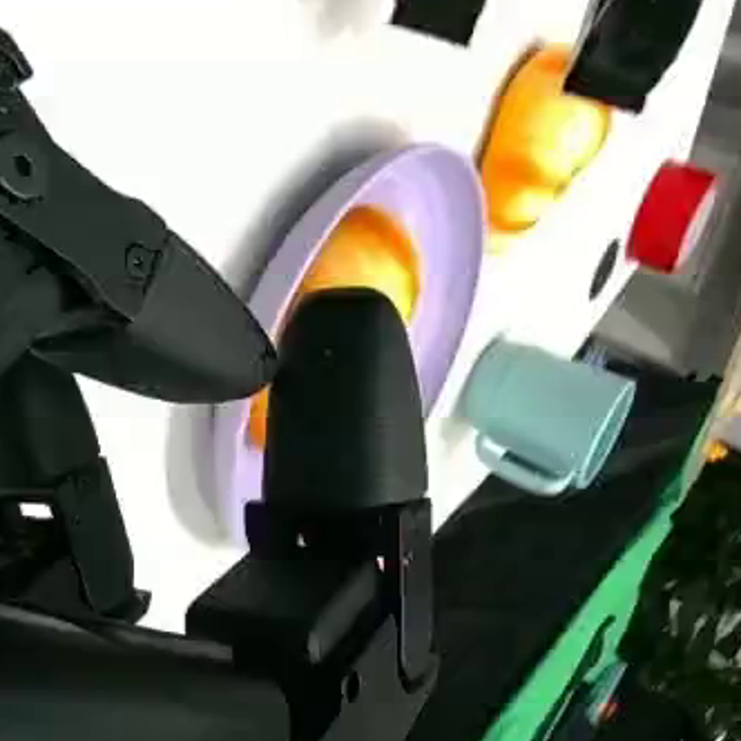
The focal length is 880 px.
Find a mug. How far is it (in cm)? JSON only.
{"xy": [547, 409], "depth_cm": 56.7}
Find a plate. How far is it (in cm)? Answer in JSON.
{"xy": [449, 201], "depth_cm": 39.7}
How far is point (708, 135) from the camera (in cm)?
210.9
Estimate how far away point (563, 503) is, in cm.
107.1
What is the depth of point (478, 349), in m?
0.579
